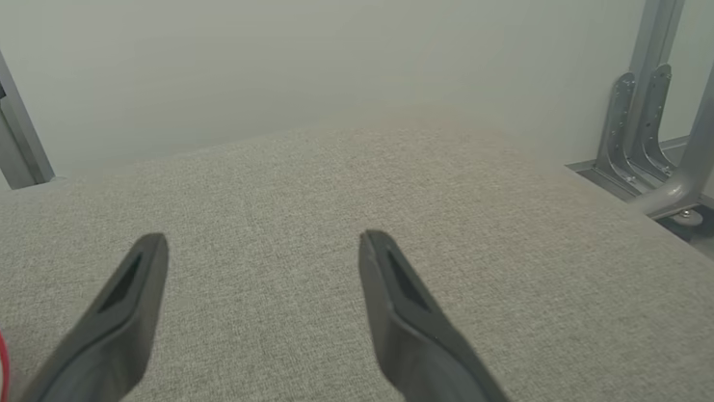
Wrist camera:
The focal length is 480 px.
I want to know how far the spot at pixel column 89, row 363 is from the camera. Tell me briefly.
Somewhere near 6.3 centimetres.
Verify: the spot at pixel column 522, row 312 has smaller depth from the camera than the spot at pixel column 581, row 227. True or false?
True.
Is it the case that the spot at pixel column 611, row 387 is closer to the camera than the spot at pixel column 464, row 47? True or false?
True.
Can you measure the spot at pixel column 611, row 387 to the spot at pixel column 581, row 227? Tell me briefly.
Straight line: 11.9 centimetres.
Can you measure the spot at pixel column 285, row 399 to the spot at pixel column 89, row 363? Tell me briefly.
About 15.2 centimetres apart.
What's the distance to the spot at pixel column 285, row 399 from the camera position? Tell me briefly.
Somewhere near 20.2 centimetres.
